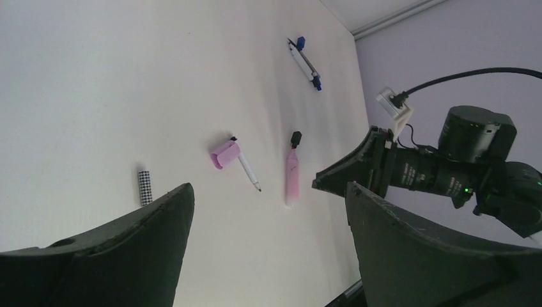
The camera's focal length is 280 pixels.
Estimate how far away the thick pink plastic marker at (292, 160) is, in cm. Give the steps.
Physical size ≈ 12.8 cm
Edge pixels: (291, 205), (294, 132)
Size in pixels = √((294 - 291)² + (205 - 132)²) = 73 px
Distance = focal length × physical size / size in pixels = 280 × 12.8 / 73 = 49.1 cm
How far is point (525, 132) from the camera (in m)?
0.68
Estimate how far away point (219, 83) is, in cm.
36.9
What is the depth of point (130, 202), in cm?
25.1
